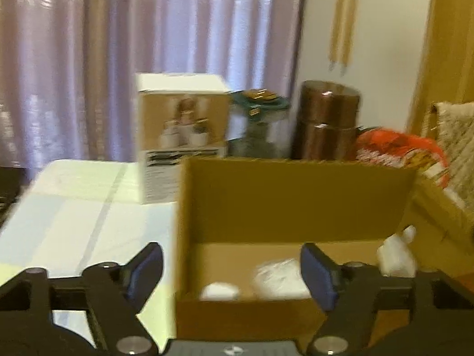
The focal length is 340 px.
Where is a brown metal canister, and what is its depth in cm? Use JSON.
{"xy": [325, 133], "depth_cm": 54.0}
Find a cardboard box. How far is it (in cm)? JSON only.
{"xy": [245, 215], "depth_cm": 42.7}
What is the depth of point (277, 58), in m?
1.39
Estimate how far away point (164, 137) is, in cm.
47.4
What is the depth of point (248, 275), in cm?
39.7
